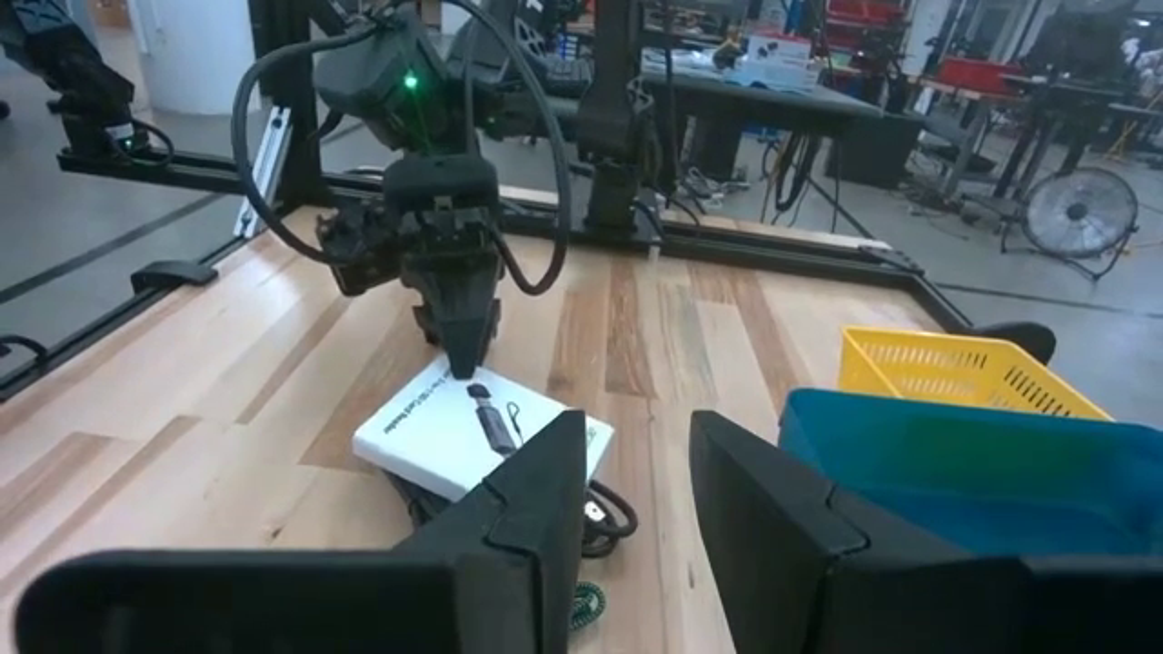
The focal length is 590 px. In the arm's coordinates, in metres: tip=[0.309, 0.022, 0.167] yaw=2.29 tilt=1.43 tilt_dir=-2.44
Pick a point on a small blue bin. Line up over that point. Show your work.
Small blue bin: at (1027, 484)
Spot straight below the gripper: below the picture
Gap right in the picture: about 0.312 m
Gap up in the picture: about 0.206 m
Picture right, in the arm's axes = (cos(yaw), sin(yaw)) = (cos(2.29), sin(2.29)) = (-0.659, 0.752)
Picture up, in the arm's axes = (-sin(yaw), cos(yaw)) = (-0.752, -0.659)
Move = gap right * picture right + gap up * picture up = 0.312 * (-0.659, 0.752) + 0.206 * (-0.752, -0.659) = (-0.361, 0.099) m
New position = tip + move = (0.309, 0.022) + (-0.361, 0.099) = (-0.052, 0.121) m
Distance to move = sqrt((-0.361)^2 + 0.099^2) = 0.374 m
Lined up before the move (within 0.02 m)? 0.374 >= 0.02, so no
